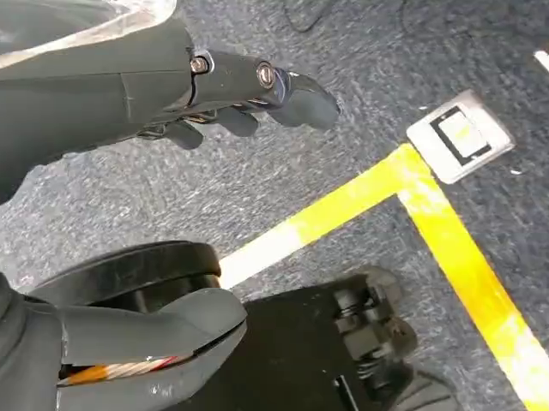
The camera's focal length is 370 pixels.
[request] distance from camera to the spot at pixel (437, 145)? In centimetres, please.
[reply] Close to 65.1 centimetres.
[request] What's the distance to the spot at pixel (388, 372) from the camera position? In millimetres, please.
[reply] I'd estimate 267 millimetres.
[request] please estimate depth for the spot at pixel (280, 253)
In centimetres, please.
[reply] The spot at pixel (280, 253) sits about 72.9 centimetres away.
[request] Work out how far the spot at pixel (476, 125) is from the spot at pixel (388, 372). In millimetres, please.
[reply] Approximately 511 millimetres.
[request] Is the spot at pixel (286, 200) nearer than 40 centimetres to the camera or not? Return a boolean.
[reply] false
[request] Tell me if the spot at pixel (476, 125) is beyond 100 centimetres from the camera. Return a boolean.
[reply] false
